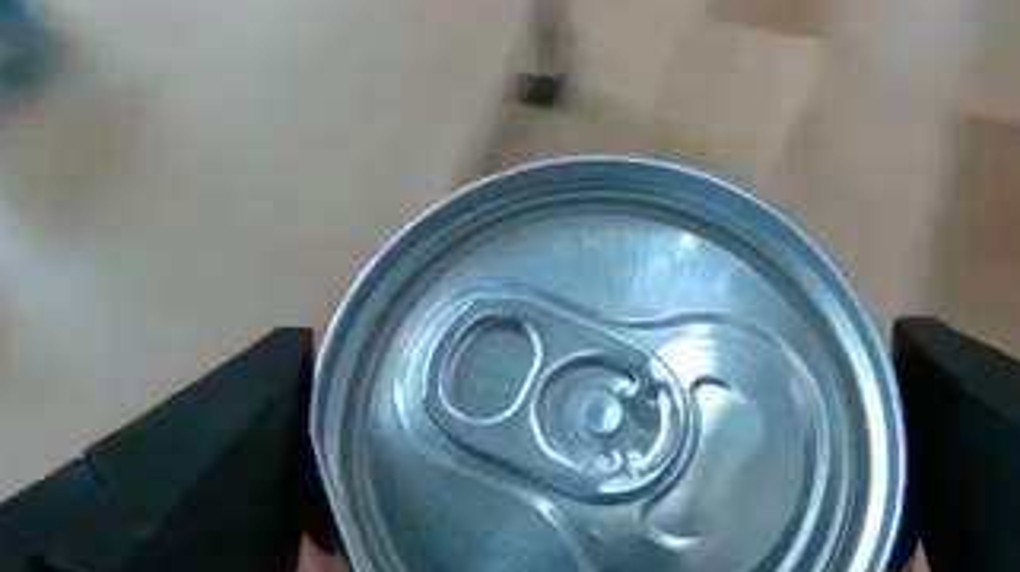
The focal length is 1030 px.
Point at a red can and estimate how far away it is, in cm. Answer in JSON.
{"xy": [611, 424], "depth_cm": 9.5}
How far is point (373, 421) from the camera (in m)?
0.10
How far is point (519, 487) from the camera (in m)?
0.09
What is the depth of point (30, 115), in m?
0.30
